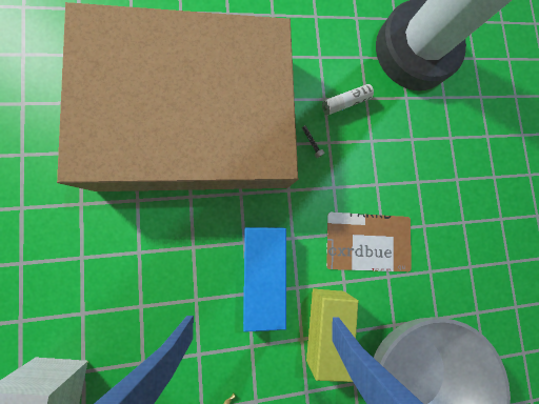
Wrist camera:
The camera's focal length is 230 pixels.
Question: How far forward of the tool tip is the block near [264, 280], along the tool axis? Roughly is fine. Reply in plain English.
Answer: 6 cm more.

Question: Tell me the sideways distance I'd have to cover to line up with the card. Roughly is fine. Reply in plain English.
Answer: Best guess: 10 cm right.

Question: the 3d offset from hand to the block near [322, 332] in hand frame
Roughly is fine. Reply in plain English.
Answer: 5 cm right, 3 cm down and 5 cm forward in the hand's frame.

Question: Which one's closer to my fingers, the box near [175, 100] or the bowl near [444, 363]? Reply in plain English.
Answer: Pretty sure it's the box.

